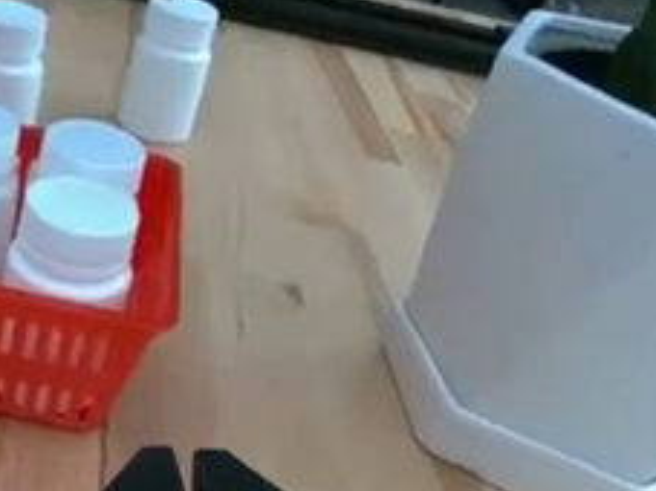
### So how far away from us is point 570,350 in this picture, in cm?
31.8 cm

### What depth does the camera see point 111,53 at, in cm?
59.8 cm

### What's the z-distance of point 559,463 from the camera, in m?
0.337 m

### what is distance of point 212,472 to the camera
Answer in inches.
3.8 in

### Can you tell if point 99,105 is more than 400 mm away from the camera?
Yep

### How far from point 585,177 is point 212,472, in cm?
22.7 cm

